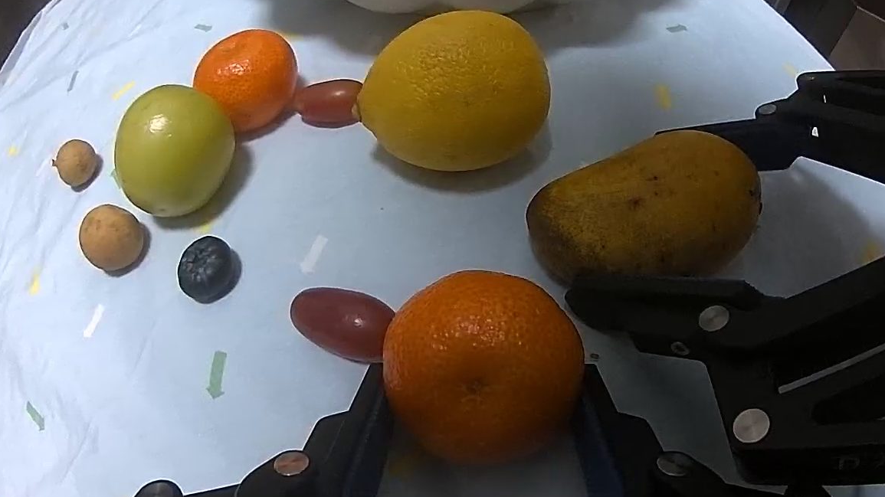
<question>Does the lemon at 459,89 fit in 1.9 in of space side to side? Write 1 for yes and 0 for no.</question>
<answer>0</answer>
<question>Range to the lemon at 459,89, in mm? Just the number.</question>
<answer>128</answer>
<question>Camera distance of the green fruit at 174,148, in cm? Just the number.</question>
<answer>12.9</answer>
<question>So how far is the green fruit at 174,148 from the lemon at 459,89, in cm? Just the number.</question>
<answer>9.6</answer>
